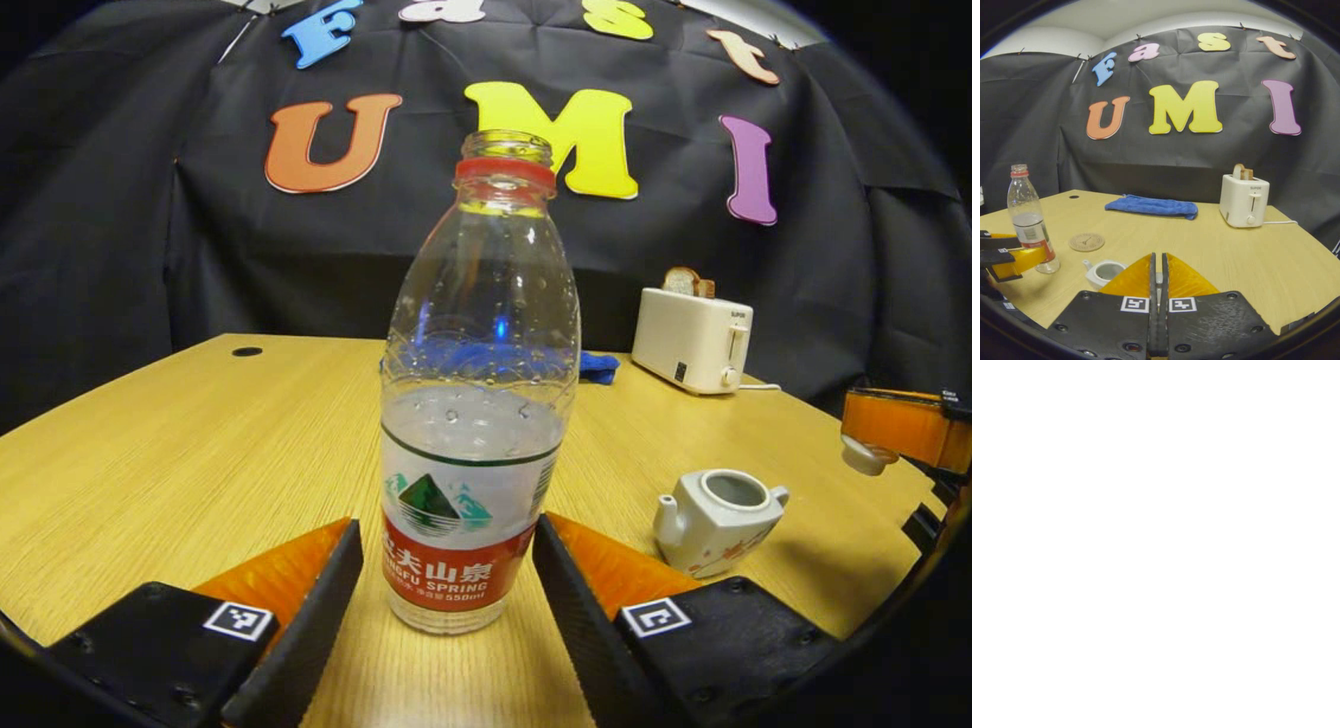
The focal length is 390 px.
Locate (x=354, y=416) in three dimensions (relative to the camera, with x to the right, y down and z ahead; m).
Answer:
(-0.126, 0.058, 0.342)

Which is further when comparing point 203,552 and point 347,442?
point 347,442

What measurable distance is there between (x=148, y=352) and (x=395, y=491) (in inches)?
34.23

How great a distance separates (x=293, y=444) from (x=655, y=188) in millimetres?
759

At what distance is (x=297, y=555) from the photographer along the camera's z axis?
4.00 inches

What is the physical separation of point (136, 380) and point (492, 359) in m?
0.52

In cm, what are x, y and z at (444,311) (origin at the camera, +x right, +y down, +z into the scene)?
(-1.0, -1.6, 9.5)

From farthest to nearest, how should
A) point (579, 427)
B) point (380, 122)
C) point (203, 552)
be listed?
1. point (380, 122)
2. point (579, 427)
3. point (203, 552)

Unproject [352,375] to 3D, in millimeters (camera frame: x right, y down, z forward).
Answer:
(-170, 17, 462)

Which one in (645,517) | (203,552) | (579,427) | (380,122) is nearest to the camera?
(203,552)

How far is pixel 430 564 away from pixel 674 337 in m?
0.53

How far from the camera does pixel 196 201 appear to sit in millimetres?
577

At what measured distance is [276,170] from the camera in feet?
1.92

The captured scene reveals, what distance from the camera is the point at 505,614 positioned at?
14.6 cm

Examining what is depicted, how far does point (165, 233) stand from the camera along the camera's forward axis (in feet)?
1.90

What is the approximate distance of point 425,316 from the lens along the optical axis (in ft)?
0.32

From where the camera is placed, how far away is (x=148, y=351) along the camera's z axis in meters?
0.59

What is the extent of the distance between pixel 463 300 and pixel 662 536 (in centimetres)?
18.4

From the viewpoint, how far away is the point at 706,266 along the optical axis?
662 mm

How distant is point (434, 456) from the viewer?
0.10 m

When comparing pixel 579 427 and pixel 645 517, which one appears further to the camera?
pixel 579 427

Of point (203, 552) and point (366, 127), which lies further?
point (366, 127)

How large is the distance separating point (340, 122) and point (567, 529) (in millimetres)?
830
